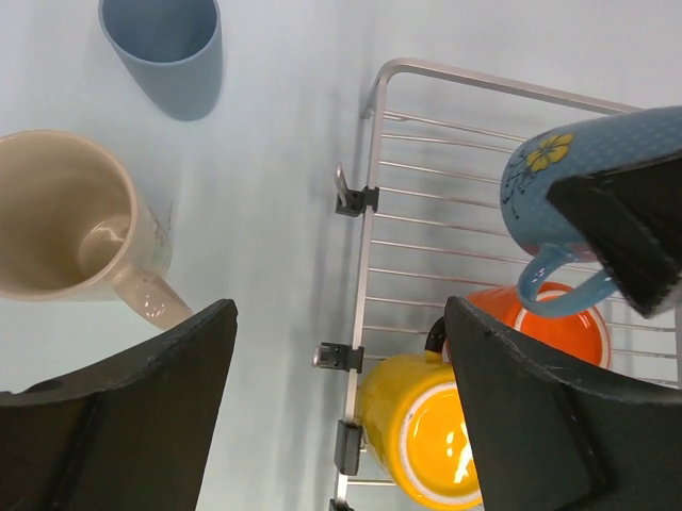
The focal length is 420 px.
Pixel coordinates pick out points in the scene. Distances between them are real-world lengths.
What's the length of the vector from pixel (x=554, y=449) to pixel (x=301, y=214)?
327 mm
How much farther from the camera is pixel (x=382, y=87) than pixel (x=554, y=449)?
269 mm
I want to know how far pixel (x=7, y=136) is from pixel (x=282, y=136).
216 mm
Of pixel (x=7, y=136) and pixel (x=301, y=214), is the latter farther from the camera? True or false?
true
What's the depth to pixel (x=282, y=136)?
390 mm
